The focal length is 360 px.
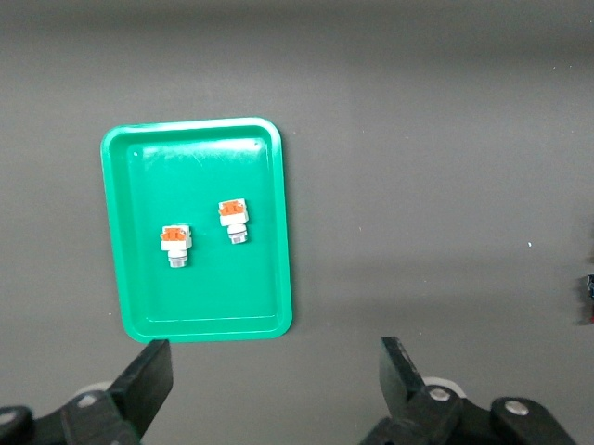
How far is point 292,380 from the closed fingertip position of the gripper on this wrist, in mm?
470

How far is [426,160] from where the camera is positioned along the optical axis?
539mm

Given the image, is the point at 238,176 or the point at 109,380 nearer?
the point at 238,176

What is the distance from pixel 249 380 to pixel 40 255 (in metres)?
0.40

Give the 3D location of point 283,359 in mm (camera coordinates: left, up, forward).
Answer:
(27, -218, 588)

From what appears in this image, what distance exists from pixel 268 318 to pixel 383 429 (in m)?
0.50

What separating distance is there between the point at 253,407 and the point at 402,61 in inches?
23.45

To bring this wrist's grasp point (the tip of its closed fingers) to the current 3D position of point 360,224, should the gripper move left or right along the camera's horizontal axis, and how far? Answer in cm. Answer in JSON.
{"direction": "right", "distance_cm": 10.4}

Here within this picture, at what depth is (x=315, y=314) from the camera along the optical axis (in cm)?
57.6

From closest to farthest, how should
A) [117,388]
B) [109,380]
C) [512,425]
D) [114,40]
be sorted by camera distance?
[512,425], [117,388], [114,40], [109,380]

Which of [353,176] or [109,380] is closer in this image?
[353,176]

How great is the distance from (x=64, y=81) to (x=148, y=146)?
0.16 meters

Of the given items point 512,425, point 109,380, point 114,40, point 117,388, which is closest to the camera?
point 512,425

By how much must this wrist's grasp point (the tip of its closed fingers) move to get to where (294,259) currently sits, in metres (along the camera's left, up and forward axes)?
(-0.002, 0.011, 0.401)

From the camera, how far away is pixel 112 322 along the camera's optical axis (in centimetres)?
58.7

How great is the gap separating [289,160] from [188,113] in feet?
0.55

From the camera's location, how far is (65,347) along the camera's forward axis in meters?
0.60

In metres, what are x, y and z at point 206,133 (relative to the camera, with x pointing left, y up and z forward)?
(0.138, 0.137, 0.531)

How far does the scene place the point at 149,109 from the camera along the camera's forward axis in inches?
21.20

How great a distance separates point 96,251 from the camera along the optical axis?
0.57m

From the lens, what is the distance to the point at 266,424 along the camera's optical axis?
60.6 cm

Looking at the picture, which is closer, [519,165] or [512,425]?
[512,425]

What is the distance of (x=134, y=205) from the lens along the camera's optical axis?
1.834 ft

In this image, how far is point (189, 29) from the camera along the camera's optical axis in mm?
521

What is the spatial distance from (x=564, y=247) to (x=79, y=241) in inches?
29.99

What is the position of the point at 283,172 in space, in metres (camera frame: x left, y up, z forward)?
(0.023, 0.077, 0.518)

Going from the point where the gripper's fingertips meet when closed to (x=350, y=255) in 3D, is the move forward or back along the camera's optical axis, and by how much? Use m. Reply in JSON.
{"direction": "forward", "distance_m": 0.397}
